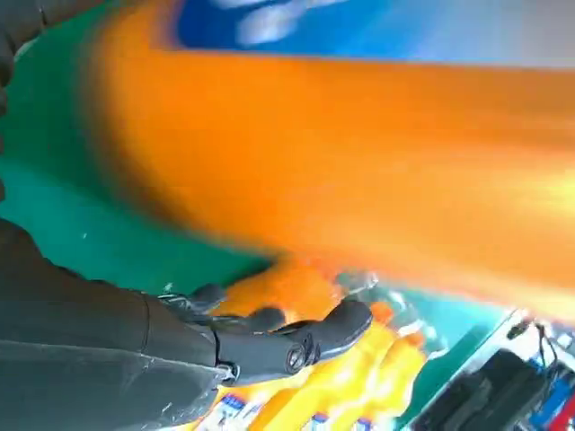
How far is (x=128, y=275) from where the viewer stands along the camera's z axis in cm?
21.7

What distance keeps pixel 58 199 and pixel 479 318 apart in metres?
0.695

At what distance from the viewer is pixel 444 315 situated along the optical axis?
568mm

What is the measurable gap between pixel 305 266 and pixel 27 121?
0.170 metres

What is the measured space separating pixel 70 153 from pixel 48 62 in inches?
1.50

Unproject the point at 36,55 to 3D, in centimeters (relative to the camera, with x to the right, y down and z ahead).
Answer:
(-9.5, -6.0, 14.1)

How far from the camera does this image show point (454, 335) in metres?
0.650

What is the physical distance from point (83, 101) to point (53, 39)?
2.5cm

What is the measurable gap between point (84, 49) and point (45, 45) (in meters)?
0.014

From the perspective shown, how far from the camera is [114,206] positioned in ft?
0.626

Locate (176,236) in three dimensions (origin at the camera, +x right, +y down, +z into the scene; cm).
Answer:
(-6.5, 1.2, 22.3)

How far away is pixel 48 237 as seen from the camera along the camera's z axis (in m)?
0.180

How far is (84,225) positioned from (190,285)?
0.083 m

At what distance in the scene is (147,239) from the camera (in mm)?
213

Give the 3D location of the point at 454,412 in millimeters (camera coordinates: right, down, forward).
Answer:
(330, 392, 778)

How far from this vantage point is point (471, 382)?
0.817m

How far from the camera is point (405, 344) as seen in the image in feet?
1.345

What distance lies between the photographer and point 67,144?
0.164 m
